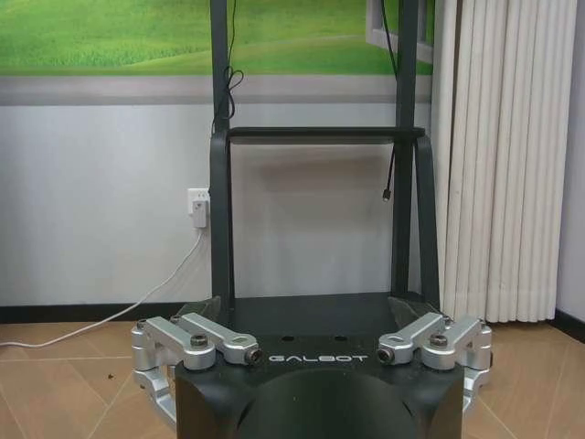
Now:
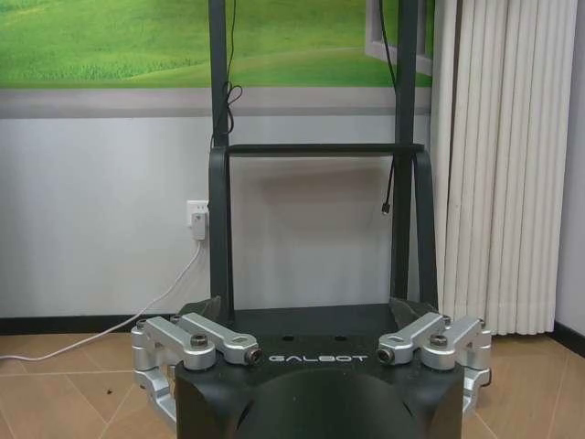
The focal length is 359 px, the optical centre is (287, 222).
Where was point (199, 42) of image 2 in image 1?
[200, 29]
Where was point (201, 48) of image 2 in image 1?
[202, 36]
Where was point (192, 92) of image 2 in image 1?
[193, 80]
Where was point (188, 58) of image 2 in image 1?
[189, 46]
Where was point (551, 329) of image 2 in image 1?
[552, 317]
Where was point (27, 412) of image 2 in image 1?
[29, 396]
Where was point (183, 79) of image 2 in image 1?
[184, 66]
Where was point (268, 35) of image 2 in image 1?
[269, 22]
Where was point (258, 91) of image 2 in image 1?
[259, 78]
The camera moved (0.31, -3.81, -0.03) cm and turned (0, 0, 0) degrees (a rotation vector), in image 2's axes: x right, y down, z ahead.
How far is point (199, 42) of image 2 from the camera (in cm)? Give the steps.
Match in image 1: (200, 29)
Lens distortion: small
With the camera's turn undone = (200, 29) rotated by (0, 0, 0) degrees = (200, 29)
Shift in y = 29 - 42 = -13 px
Pixels from centre = 29 - 222 = -193 px
Depth = (focal length × move down - pixels from centre × move ahead) / shift = (359 × (-3.81) - (-193) × (-0.03)) / (-13) = (-1367.79 - 5.79) / (-13) = -1373.58 / (-13) = 105.7 cm
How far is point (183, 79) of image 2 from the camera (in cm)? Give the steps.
Match in image 1: (184, 66)
Lens distortion: small
With the camera's turn undone = (184, 66) rotated by (0, 0, 0) degrees = (184, 66)
Shift in y = 66 - 79 = -13 px
Pixels from centre = 66 - 222 = -156 px
Depth = (focal length × move down - pixels from centre × move ahead) / shift = (359 × (-3.81) - (-156) × (-0.03)) / (-13) = (-1367.79 - 4.68) / (-13) = -1372.47 / (-13) = 105.6 cm
